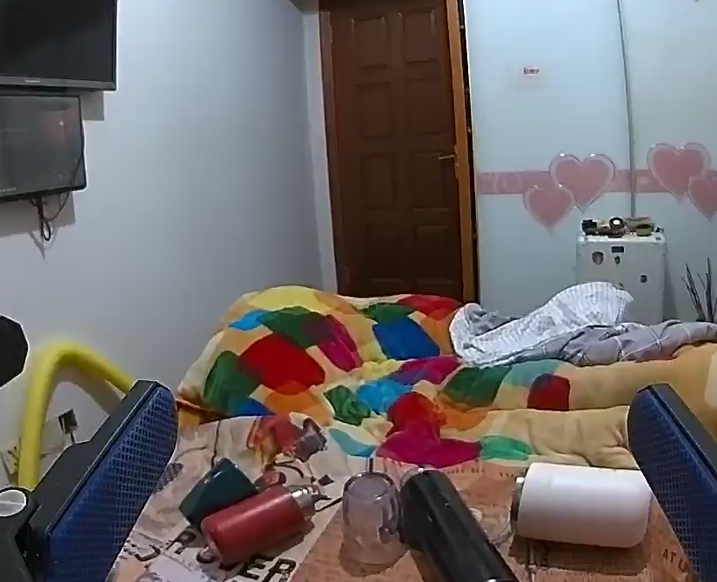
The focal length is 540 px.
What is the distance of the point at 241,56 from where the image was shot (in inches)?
95.21

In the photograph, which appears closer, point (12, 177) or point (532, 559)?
point (532, 559)

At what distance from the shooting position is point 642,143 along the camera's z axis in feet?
6.60

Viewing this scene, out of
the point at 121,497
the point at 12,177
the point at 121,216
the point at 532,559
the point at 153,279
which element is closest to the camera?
the point at 121,497

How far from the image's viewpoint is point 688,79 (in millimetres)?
1859

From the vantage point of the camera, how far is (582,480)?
1.586 feet

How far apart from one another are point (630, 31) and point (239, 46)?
72.24 inches

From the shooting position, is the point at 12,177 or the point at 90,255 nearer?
the point at 12,177

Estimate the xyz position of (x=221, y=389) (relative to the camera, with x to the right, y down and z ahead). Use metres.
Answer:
(-0.281, 0.204, 1.068)

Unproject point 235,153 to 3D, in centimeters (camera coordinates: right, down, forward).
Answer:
(-58.5, -63.5, 242.6)

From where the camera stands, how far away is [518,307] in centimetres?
239.2

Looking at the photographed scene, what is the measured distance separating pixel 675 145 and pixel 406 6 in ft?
5.69

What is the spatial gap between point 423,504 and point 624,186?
78.84 inches

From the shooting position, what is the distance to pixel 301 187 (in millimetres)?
3115

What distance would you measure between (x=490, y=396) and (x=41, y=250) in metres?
1.31

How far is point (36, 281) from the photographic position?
1.40 m

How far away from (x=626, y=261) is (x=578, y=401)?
1.17m

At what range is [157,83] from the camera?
1.87m

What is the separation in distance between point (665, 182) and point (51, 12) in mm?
2403

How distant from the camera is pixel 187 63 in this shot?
2025 millimetres

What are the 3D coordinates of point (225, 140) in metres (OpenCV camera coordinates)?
(-0.618, -0.681, 2.359)

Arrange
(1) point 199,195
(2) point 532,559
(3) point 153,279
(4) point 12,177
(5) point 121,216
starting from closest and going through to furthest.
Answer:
(2) point 532,559
(4) point 12,177
(5) point 121,216
(3) point 153,279
(1) point 199,195

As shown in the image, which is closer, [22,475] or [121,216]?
[22,475]
